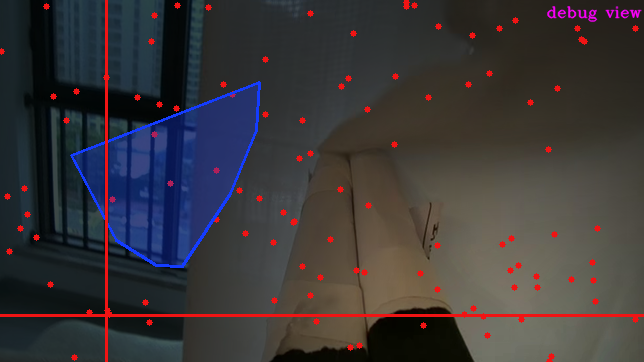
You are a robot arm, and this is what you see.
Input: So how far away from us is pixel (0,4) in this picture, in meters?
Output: 1.91 metres.
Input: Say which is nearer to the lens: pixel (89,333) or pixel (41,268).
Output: Pixel (89,333).
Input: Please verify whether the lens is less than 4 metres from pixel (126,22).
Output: Yes.
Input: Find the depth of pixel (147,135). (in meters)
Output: 2.09 metres.
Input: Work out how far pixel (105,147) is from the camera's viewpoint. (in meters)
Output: 2.13 metres.
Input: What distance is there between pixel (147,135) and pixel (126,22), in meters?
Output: 0.54 metres.
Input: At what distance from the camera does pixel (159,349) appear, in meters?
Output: 1.49 metres.
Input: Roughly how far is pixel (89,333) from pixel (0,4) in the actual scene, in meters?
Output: 1.56 metres.
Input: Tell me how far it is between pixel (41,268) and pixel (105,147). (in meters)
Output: 0.77 metres.
